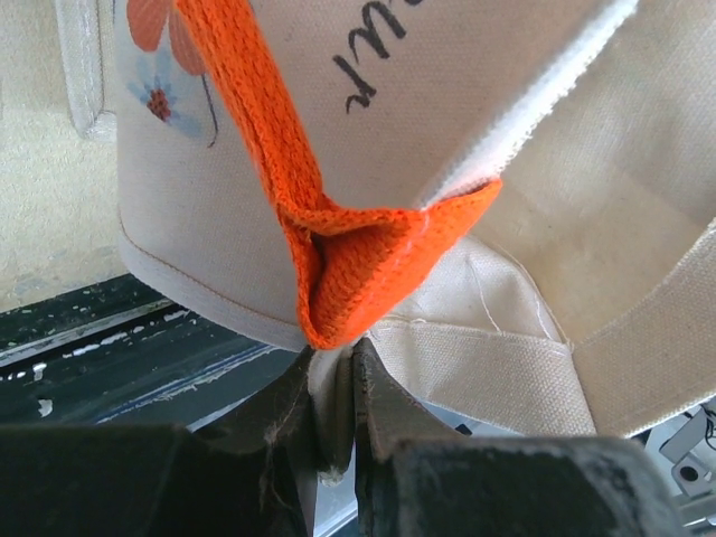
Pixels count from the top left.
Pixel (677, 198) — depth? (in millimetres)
The depth of pixel (677, 198) is 131 mm.

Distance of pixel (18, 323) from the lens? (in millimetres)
The scene depth at pixel (18, 323) is 217 mm.

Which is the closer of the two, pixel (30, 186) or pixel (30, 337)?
From the camera's viewpoint, the closer of pixel (30, 186) and pixel (30, 337) is pixel (30, 186).

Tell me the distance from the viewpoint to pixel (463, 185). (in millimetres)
Pixel (463, 185) is at a depth of 69 mm.

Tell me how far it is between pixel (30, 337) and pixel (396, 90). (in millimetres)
The direct distance between pixel (30, 337) and pixel (396, 90) works out to 248 mm.

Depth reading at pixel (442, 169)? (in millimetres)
Looking through the camera, pixel (442, 169) is about 66 mm away.

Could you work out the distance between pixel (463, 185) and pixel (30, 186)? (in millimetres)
The segment joining pixel (463, 185) and pixel (30, 186) has a length of 200 mm.

